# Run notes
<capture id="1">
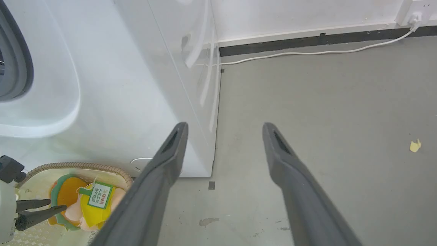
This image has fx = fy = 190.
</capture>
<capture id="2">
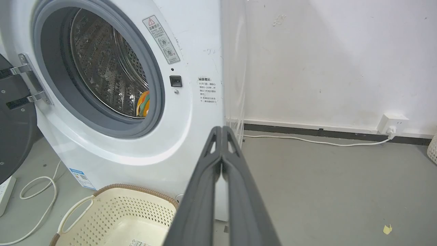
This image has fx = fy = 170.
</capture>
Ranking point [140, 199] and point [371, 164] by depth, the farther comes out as point [371, 164].
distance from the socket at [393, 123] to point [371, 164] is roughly 23.0 centimeters
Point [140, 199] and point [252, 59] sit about 70.8 centimeters from each other.
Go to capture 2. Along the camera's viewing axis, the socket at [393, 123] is 73.4 centimeters out.
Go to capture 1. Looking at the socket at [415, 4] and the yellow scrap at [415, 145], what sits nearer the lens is the yellow scrap.
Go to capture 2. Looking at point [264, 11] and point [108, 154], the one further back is point [264, 11].
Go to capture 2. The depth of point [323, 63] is 69.5 centimeters.
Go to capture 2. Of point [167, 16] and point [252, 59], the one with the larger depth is point [252, 59].
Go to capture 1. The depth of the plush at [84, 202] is 37.2 centimeters.
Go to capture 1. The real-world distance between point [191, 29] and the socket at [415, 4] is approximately 75.9 centimeters.
